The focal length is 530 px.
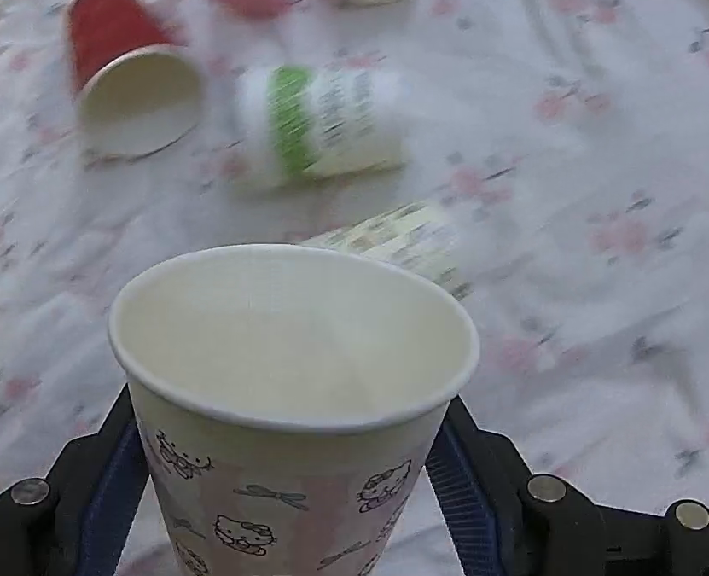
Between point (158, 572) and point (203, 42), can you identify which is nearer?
point (158, 572)

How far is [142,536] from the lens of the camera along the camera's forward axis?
0.285 meters

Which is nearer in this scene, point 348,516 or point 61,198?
point 348,516

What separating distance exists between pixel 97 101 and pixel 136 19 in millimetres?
64

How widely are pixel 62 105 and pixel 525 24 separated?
1.150 ft

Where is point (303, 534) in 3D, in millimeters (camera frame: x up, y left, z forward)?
(-43, 8, 84)

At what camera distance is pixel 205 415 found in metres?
0.070

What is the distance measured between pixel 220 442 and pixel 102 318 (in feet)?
0.957

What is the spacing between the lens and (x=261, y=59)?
12.97 inches

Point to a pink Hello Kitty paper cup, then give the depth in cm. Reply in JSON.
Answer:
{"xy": [288, 456], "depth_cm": 7.3}

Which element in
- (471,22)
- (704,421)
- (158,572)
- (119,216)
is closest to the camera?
(704,421)

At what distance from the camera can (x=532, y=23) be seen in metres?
0.293

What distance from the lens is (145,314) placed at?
0.286 feet

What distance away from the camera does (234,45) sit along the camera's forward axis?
33.5 cm

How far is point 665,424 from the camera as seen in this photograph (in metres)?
0.241

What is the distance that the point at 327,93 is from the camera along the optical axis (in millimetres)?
253

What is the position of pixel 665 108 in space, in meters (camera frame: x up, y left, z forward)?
(0.100, -0.187, 0.259)

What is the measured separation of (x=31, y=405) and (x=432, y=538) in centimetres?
28.1
